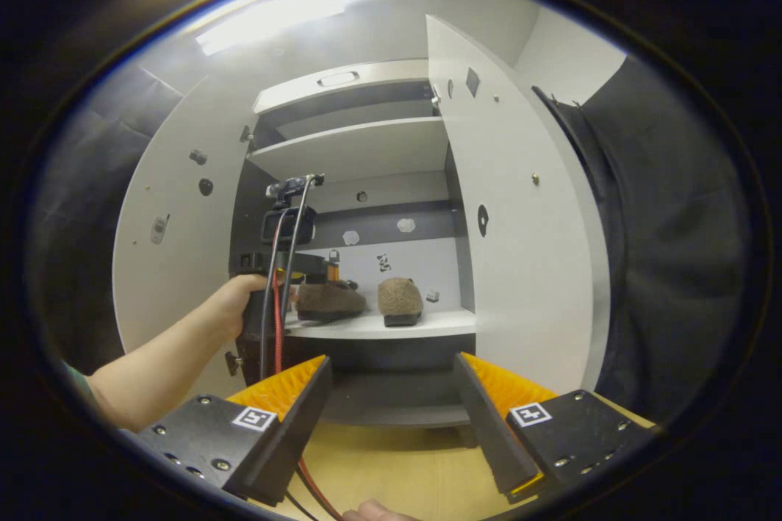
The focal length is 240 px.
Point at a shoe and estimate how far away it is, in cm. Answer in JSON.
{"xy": [400, 295], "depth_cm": 36.9}
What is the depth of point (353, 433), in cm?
38.6
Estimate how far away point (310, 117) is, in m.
0.54
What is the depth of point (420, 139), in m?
0.49
